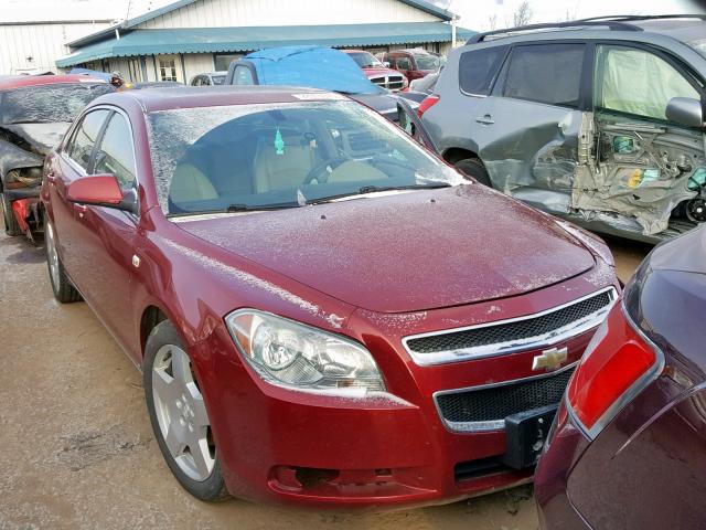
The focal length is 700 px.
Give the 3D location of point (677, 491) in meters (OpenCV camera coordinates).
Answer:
(0.58, 0.41, 1.25)

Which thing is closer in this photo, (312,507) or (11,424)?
(312,507)

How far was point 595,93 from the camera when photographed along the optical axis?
17.6 ft

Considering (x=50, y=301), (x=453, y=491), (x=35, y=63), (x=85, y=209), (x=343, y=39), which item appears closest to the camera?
(x=453, y=491)

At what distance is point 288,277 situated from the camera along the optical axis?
2428 mm

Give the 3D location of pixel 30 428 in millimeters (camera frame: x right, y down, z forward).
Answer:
(-1567, 796, 3377)

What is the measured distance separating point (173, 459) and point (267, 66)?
802 cm

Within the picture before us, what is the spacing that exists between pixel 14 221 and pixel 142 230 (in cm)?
482

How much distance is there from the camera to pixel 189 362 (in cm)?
258

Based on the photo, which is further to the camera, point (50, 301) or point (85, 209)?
point (50, 301)

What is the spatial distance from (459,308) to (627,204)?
3.51m

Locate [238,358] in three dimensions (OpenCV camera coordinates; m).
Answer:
(-0.37, 0.30, 2.25)

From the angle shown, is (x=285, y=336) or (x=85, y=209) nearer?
(x=285, y=336)

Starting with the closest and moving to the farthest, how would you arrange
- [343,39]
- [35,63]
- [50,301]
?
[50,301] → [343,39] → [35,63]

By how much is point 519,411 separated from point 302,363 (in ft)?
2.43

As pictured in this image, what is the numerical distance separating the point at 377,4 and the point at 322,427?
34.8 metres

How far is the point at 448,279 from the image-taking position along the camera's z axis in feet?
7.93

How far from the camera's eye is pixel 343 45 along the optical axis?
31.2 metres

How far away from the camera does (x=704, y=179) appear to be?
479 cm

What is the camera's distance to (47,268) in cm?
580

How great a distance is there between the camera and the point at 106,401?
3.63 meters

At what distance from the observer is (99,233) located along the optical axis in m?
3.52

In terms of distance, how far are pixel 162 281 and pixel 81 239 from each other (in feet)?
4.85
